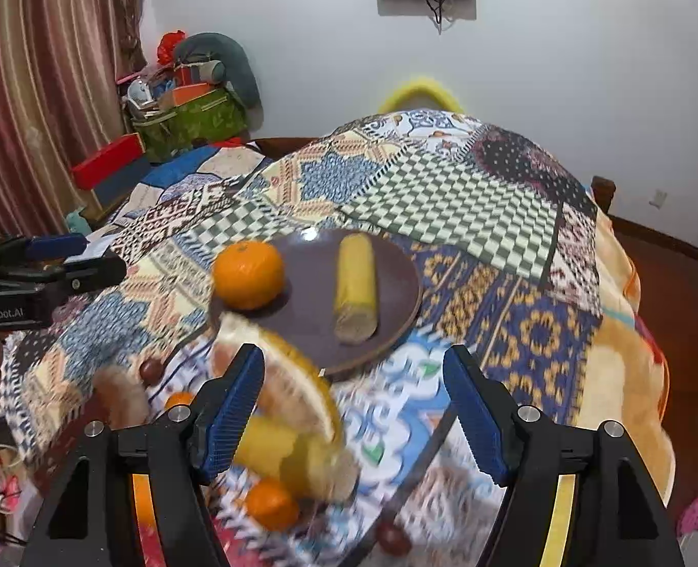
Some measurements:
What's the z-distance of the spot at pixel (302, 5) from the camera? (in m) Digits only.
1.01
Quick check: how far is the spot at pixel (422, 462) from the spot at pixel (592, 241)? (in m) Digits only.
0.39
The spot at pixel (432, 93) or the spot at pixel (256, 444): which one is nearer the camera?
spot at pixel (256, 444)
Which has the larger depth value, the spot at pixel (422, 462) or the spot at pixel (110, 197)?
spot at pixel (110, 197)
